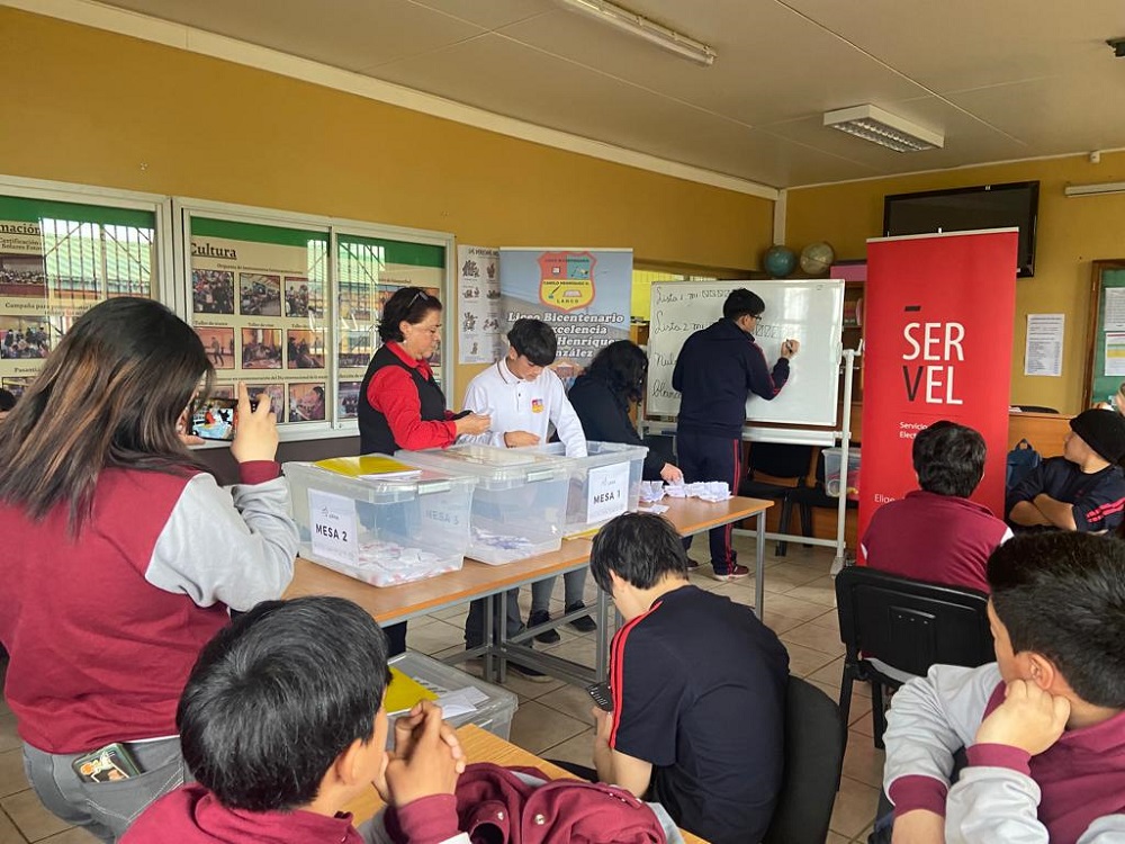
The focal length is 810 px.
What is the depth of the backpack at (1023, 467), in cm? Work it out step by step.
Edge pixels: (1005, 486), (1039, 453)
Actual span ≈ 24.1 cm
Span in the image = √((1039 - 1005)² + (486 - 453)²) = 47 px
Distance from the camera = focal length · actual span / span in the image = 810 · 24.1 / 47 = 415.3 cm
